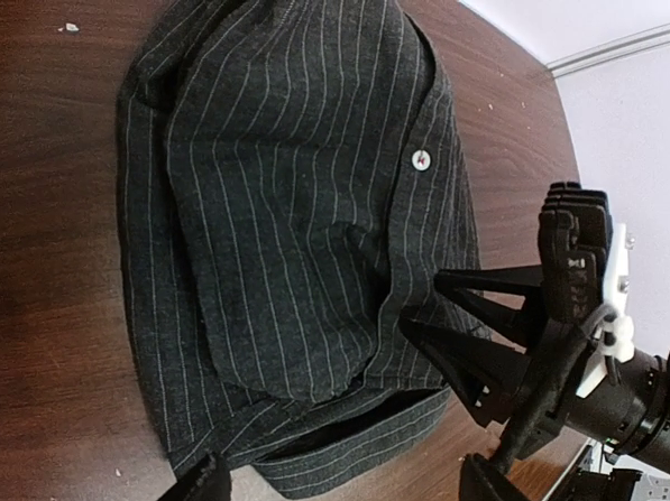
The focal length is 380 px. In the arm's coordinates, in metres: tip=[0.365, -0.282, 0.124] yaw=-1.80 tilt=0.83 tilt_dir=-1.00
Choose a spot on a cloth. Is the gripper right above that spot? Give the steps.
Cloth: at (294, 196)
Spot straight below the gripper: (221, 409)
Offset right in the picture ≈ 0.032 m
Offset up in the picture ≈ 0.110 m
Picture right, in the arm's axes = (cos(yaw), sin(yaw)) = (cos(-1.80), sin(-1.80)) = (-0.227, -0.974)
Picture up, in the arm's axes = (-sin(yaw), cos(yaw)) = (0.974, -0.227)
Move = offset right * picture right + offset up * picture up = 0.032 * (-0.227, -0.974) + 0.110 * (0.974, -0.227) = (0.100, -0.056) m
Goal = tip + move = (0.365, -0.282) + (0.100, -0.056) = (0.465, -0.338) m
Length of the move = sqrt(0.100^2 + (-0.056)^2) = 0.115 m
Lined up (within 0.02 m)? 0.115 >= 0.02, so no
